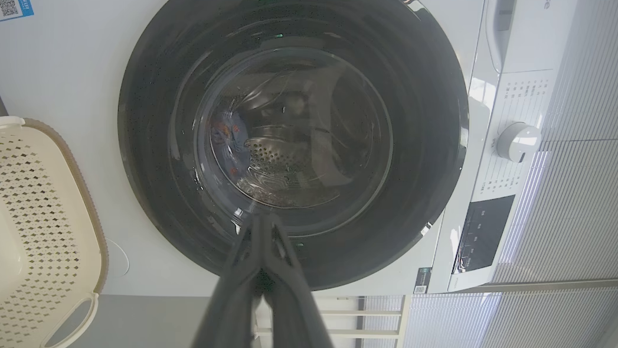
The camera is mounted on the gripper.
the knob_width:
57 mm
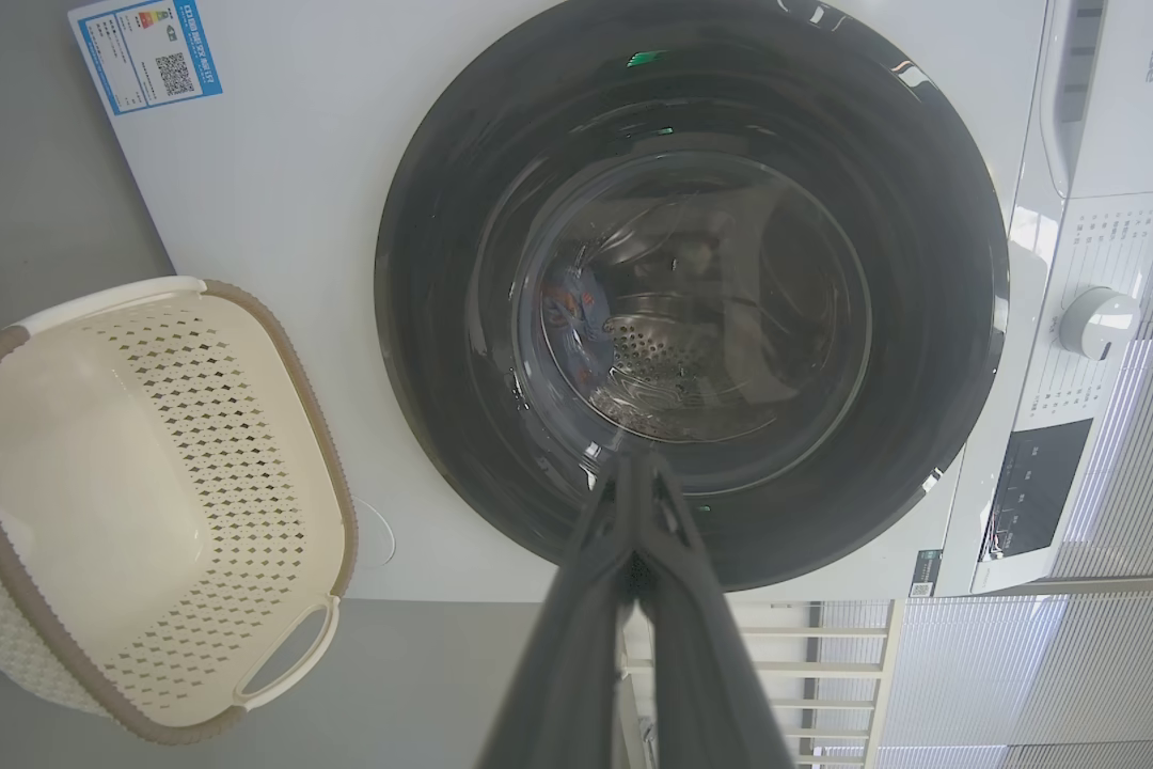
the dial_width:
56 mm
